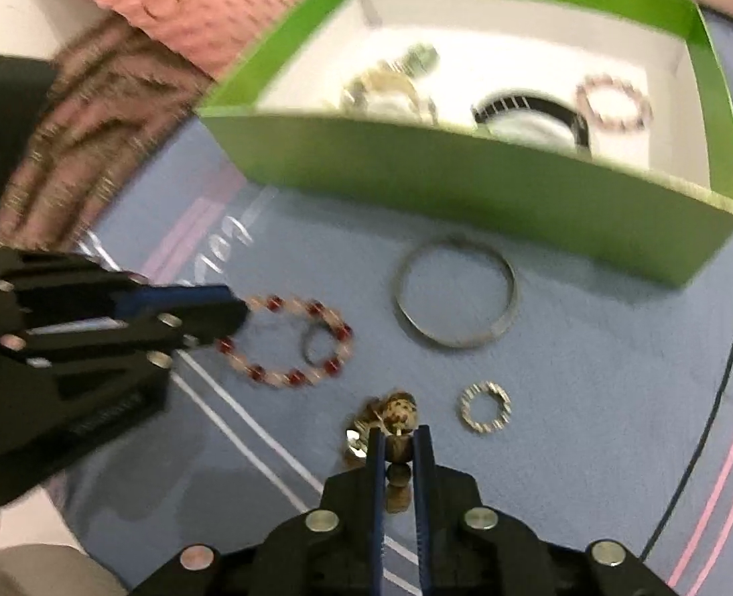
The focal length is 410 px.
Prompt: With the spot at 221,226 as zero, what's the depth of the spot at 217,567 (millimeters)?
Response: -201

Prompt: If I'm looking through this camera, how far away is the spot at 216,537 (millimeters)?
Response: 181

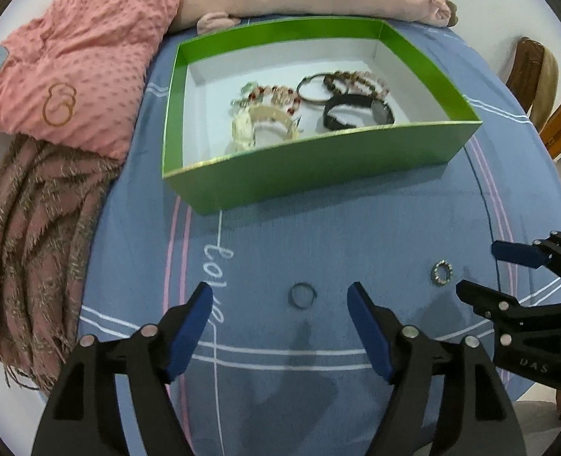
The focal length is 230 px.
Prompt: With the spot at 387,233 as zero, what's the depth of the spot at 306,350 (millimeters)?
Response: -25

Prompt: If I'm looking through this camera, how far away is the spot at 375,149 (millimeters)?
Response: 159

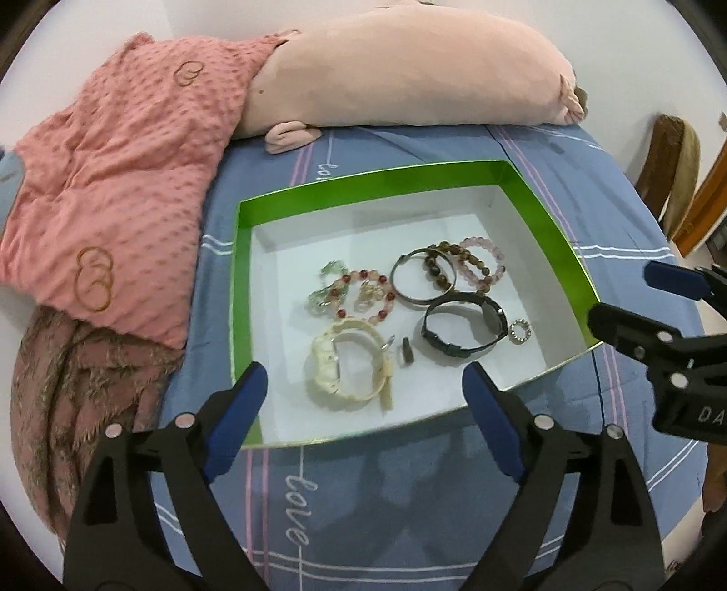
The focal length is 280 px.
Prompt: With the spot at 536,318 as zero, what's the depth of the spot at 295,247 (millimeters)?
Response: 53

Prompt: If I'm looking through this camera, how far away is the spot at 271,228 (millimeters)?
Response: 266

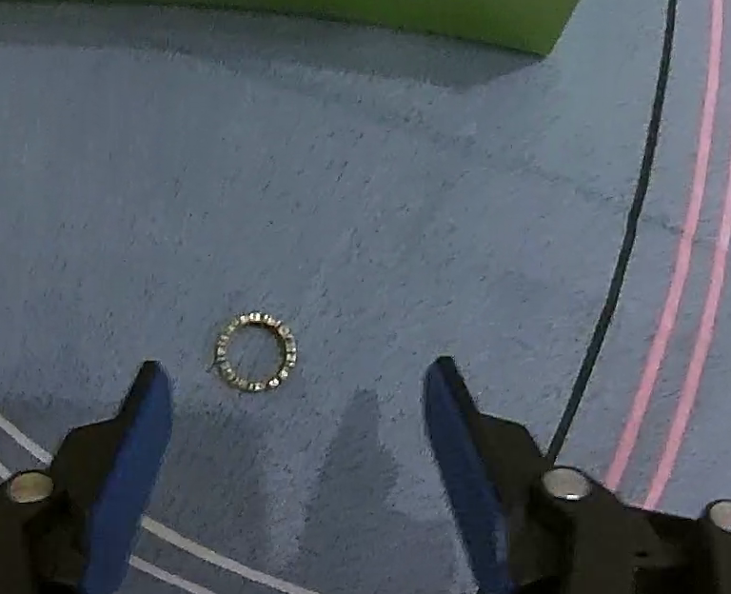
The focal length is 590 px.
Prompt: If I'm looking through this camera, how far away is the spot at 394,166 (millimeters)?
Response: 169

